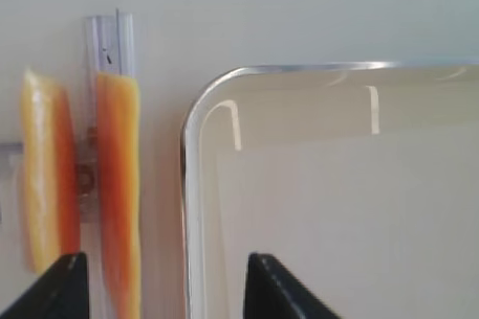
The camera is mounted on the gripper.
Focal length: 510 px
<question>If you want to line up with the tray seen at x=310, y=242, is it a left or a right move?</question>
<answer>right</answer>
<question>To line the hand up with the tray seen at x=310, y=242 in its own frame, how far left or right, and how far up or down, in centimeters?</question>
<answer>right by 6.8, down by 5.5</answer>
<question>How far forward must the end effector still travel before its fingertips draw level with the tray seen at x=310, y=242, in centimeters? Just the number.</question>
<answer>10.7</answer>
